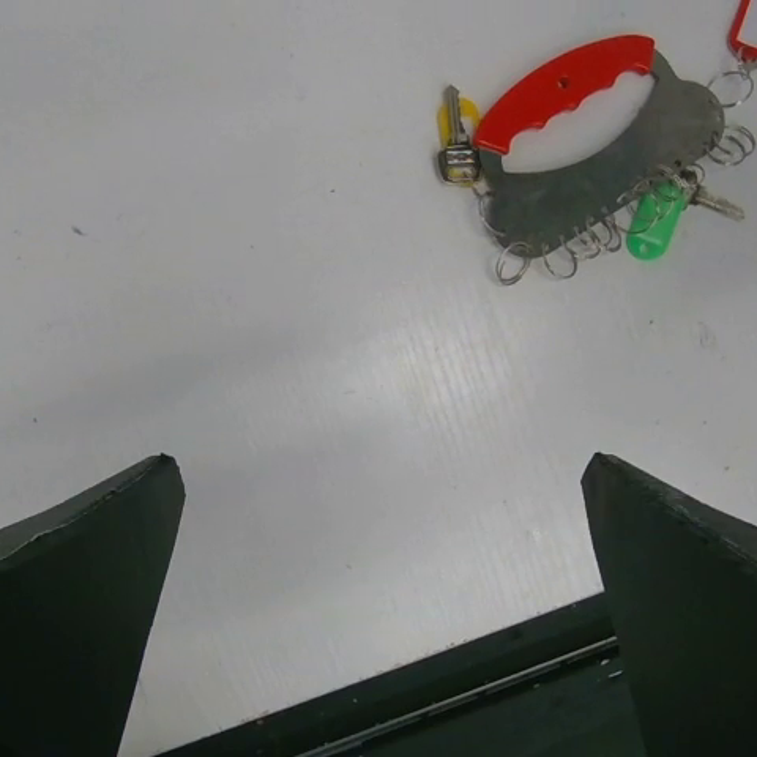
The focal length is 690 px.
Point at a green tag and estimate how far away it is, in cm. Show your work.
Pixel: (661, 208)
Opposite edges: (639, 257), (672, 183)
Span in pixels = √((672 − 639)² + (257 − 183)²) = 81 px
Actual span ≈ 4.5 cm
Depth = focal length × actual span / span in pixels = 690 × 4.5 / 81 = 38.3 cm
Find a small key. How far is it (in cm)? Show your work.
Pixel: (456, 158)
Opposite edges: (458, 90), (458, 185)
Span in pixels = 185 − 90 = 95 px
Actual span ≈ 5.1 cm
Depth = focal length × actual span / span in pixels = 690 × 5.1 / 95 = 37.0 cm
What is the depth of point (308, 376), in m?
0.36
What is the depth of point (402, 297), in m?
0.37
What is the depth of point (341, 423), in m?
0.37
